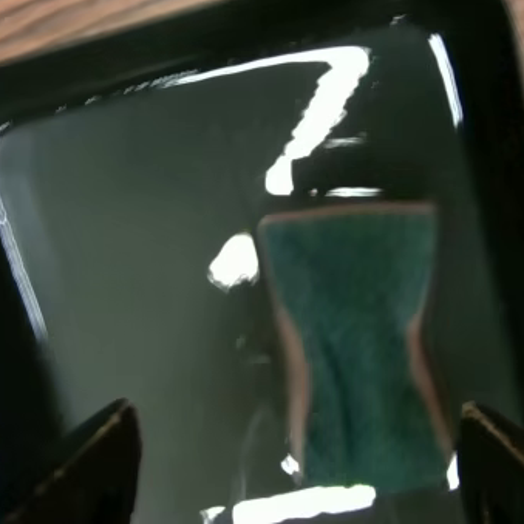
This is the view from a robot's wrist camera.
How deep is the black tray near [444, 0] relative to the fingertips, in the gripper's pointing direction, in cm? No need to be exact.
9
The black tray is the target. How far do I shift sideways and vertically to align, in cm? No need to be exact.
right by 4 / up by 8
